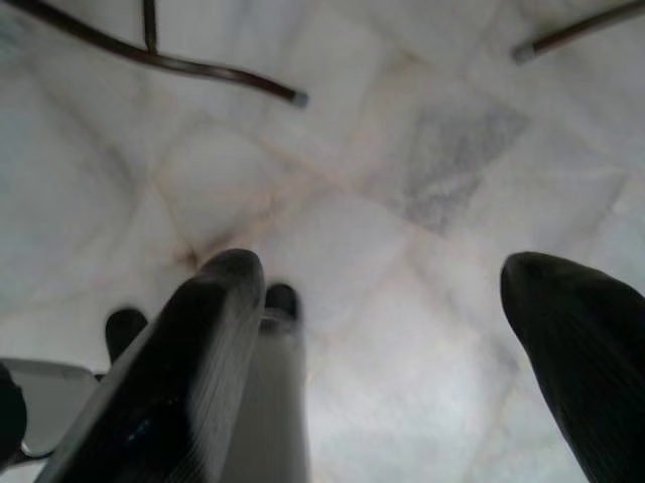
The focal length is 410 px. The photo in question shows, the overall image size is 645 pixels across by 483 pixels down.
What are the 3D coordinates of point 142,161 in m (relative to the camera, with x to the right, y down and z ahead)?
(-0.296, -0.125, 0.664)

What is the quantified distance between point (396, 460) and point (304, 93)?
2.028ft

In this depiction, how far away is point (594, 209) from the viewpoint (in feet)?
2.295

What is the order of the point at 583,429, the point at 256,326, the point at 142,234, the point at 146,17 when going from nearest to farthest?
the point at 583,429, the point at 256,326, the point at 146,17, the point at 142,234

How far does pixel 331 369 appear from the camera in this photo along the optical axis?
65.5cm

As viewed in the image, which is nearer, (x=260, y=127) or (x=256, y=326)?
(x=256, y=326)

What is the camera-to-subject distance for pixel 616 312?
6.5cm

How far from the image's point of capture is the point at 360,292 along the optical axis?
26.12 inches

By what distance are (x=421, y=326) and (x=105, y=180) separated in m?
0.569

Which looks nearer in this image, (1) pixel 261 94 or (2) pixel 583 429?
(2) pixel 583 429

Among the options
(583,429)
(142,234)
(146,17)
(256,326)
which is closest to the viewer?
(583,429)

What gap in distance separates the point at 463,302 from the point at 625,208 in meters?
0.333

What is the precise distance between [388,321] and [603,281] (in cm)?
60.4

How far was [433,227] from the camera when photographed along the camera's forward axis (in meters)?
0.679

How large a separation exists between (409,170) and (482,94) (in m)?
0.190

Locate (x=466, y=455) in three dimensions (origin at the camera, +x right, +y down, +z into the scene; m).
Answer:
(0.232, 0.354, 0.659)

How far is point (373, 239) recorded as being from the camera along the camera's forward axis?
672 millimetres

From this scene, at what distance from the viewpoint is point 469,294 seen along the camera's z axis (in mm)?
675

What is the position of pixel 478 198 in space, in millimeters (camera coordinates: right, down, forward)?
(261, -65, 685)

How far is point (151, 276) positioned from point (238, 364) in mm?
629

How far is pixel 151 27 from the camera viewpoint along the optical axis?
53.9cm

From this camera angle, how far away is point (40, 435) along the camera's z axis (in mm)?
335

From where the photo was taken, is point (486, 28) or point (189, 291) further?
point (486, 28)
